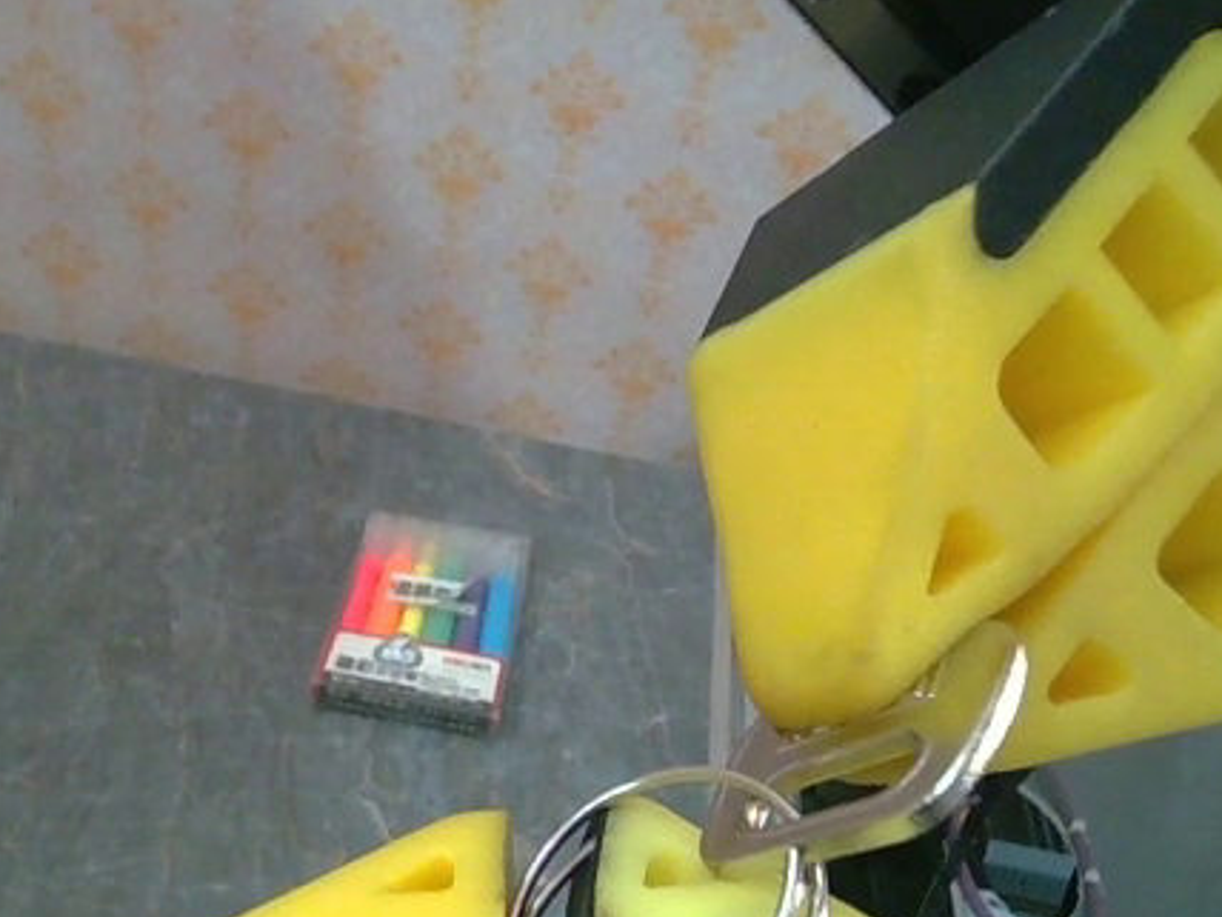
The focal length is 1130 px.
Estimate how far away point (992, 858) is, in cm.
53.7
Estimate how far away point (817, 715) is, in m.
0.08
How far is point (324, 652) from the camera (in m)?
0.57
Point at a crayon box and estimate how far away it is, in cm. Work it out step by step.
Location: (423, 638)
Edges: (343, 606), (514, 637)
Span in pixels = √((514 − 343)² + (637 − 606)²) = 174 px
Real span ≈ 9.2 cm
Depth = focal length × real span ÷ span in pixels = 1130 × 9.2 ÷ 174 = 59.7 cm
